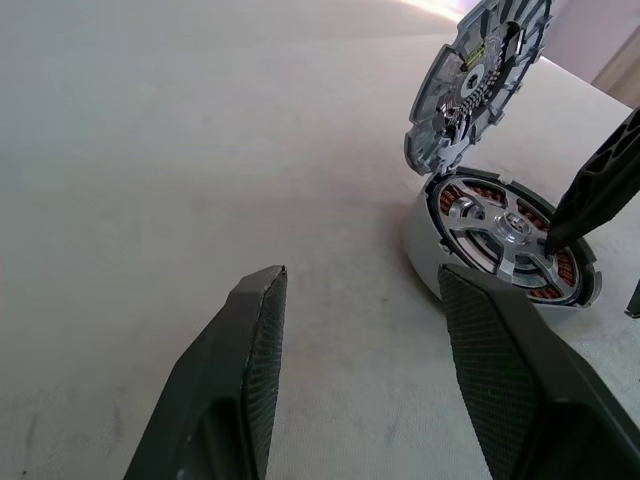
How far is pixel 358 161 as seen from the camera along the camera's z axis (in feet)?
0.788

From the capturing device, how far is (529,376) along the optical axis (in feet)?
0.201

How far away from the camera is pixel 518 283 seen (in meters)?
0.179

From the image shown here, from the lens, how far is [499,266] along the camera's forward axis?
7.00 inches

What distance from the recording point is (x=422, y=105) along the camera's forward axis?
0.159m

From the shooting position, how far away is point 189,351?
0.068 meters

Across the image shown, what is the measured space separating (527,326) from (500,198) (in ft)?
0.543

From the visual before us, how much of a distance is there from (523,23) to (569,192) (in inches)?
3.33

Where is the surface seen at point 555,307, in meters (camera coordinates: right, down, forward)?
(0.107, 0.029, 0.179)

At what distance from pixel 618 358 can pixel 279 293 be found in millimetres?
221

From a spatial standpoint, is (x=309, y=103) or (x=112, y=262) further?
(x=309, y=103)

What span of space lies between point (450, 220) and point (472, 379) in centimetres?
11.7

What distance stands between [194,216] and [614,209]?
0.192 m

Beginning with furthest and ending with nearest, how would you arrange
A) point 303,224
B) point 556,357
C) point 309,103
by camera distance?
point 309,103, point 303,224, point 556,357

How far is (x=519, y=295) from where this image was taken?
77mm

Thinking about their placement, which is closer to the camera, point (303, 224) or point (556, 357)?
point (556, 357)

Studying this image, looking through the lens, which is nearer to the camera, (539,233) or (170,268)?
(170,268)

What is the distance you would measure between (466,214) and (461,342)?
0.392 feet

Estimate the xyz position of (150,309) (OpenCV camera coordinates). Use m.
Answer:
(-0.059, 0.023, 0.134)

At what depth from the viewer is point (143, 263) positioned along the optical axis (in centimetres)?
14.7

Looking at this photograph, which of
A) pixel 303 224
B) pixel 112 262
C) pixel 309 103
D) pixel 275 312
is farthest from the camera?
pixel 309 103

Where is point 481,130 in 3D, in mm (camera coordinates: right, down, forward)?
(83, -59, 204)

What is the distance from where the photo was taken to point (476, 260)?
0.576 feet
